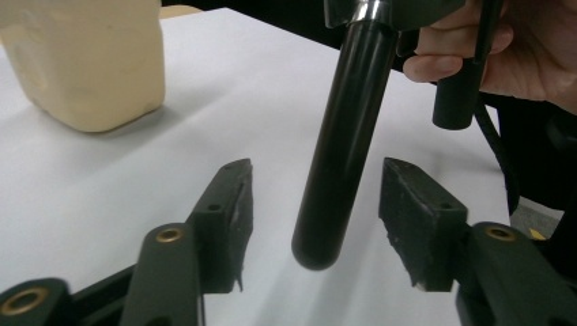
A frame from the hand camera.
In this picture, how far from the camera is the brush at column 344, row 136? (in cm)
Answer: 9 centimetres
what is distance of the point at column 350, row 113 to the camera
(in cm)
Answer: 9 centimetres
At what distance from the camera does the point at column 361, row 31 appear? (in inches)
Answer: 3 inches
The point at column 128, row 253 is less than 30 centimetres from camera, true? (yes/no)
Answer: yes
